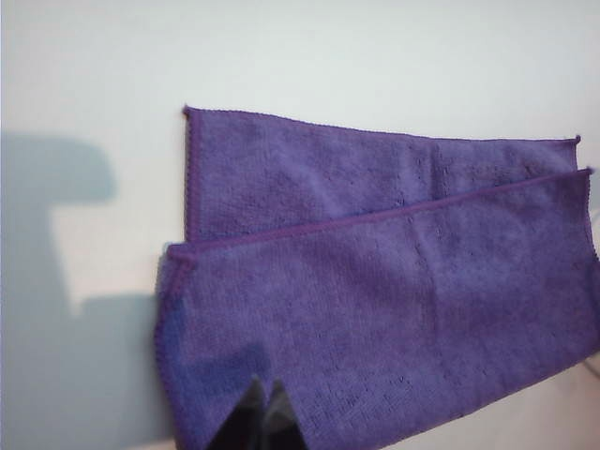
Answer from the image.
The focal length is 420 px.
<question>6 centimeters forward along the gripper axis — would that still leave it short of the cloth at (407, 277)?</question>
<answer>Yes</answer>
<question>So is the cloth at (407, 277) left of the fingers, or right of them?</question>
<answer>Right</answer>
